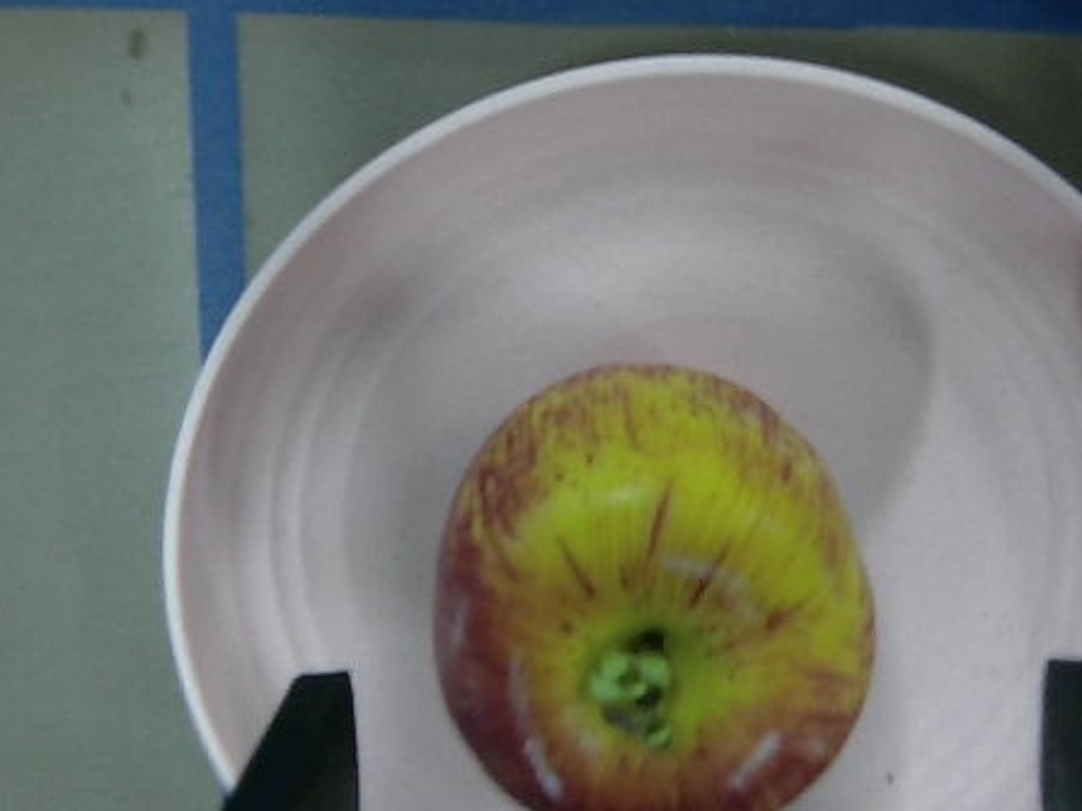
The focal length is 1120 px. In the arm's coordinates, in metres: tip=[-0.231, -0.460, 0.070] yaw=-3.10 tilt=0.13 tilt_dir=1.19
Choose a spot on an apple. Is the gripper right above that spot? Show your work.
Apple: pixel (657, 613)
Spot straight below the gripper: (688, 693)
Gap right in the image ≈ -0.004 m
Gap up in the image ≈ 0.012 m
Image right, in the arm's axes = (cos(yaw), sin(yaw)) = (cos(-3.10), sin(-3.10)) = (-0.999, -0.042)
Image up, in the arm's axes = (-sin(yaw), cos(yaw)) = (0.042, -0.999)
Move = gap right * image right + gap up * image up = -0.004 * (-0.999, -0.042) + 0.012 * (0.042, -0.999) = (0.005, -0.012) m
Target = tip + move = (-0.231, -0.460) + (0.005, -0.012) = (-0.226, -0.472) m
Length of the move = sqrt(0.005^2 + (-0.012)^2) = 0.013 m
Lined up (within 0.02 m)? 0.013 < 0.02, so yes
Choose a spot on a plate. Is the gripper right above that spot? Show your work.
Plate: pixel (797, 228)
Spot straight below the gripper: (688, 693)
Gap right in the image ≈ 0.021 m
Gap up in the image ≈ 0.056 m
Image right, in the arm's axes = (cos(yaw), sin(yaw)) = (cos(-3.10), sin(-3.10)) = (-0.999, -0.042)
Image up, in the arm's axes = (-sin(yaw), cos(yaw)) = (0.042, -0.999)
Move = gap right * image right + gap up * image up = 0.021 * (-0.999, -0.042) + 0.056 * (0.042, -0.999) = (-0.019, -0.057) m
Target = tip + move = (-0.231, -0.460) + (-0.019, -0.057) = (-0.250, -0.517) m
Length of the move = sqrt((-0.019)^2 + (-0.057)^2) = 0.060 m
Lined up (within 0.02 m)? 0.060 >= 0.02, so no
